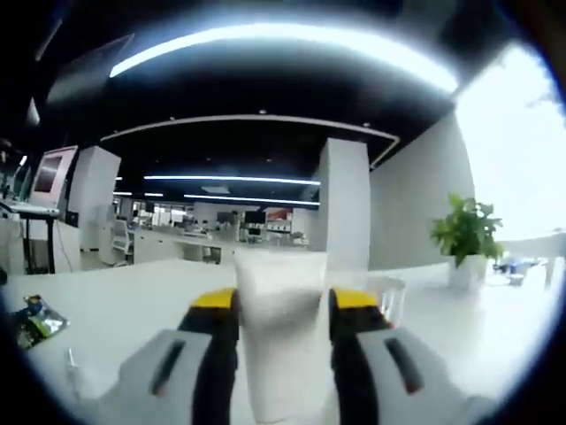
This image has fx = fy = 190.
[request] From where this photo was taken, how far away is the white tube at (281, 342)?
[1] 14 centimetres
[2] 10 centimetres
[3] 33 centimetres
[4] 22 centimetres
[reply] 2
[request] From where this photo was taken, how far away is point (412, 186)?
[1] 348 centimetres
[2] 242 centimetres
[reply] 2
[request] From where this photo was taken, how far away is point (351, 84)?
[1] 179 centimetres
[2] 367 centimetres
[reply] 1
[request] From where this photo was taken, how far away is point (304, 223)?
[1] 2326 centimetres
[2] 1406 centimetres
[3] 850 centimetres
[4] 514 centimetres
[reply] 4
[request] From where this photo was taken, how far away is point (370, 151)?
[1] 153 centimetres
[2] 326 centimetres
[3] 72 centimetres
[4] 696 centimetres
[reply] 2
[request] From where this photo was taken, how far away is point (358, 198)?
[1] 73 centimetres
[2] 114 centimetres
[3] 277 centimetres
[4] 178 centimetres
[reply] 3
